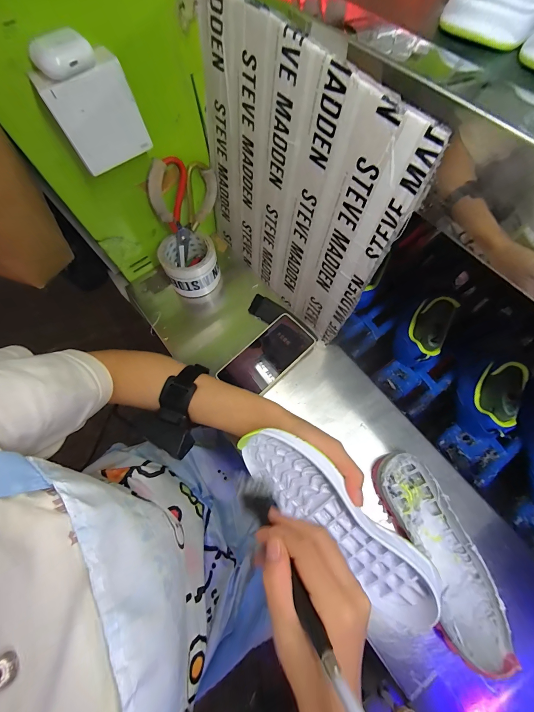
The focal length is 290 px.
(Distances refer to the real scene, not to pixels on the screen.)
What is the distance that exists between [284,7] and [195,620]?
2.177 ft

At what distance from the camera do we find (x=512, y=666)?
0.323 m

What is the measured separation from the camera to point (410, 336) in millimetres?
483

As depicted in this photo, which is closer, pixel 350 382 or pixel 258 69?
pixel 258 69

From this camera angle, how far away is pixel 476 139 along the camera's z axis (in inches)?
19.63

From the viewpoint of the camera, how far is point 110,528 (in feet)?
0.779

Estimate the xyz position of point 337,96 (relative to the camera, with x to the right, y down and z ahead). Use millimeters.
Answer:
(63, -232, 258)

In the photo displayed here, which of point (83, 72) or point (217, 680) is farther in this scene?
point (217, 680)

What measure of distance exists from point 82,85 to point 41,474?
372 millimetres

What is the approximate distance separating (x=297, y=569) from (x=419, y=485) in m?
0.281

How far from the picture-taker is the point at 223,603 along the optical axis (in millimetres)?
413

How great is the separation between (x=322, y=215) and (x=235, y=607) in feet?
1.862

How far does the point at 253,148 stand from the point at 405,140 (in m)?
0.220

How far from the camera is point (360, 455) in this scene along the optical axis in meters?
0.439

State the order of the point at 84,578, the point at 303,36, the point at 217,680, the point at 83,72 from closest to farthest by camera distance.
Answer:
the point at 84,578 < the point at 303,36 < the point at 83,72 < the point at 217,680

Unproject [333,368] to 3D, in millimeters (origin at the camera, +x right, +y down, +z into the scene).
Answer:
(113, 21, 490)

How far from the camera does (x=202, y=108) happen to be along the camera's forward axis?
41.0 cm

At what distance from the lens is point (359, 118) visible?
0.252m

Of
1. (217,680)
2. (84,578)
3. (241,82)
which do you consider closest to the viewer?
(84,578)

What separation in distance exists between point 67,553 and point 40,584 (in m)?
0.020

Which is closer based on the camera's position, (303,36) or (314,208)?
(303,36)

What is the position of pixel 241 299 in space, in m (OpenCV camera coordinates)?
(-0.066, -0.145, 0.744)

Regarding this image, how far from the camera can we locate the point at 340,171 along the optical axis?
294mm
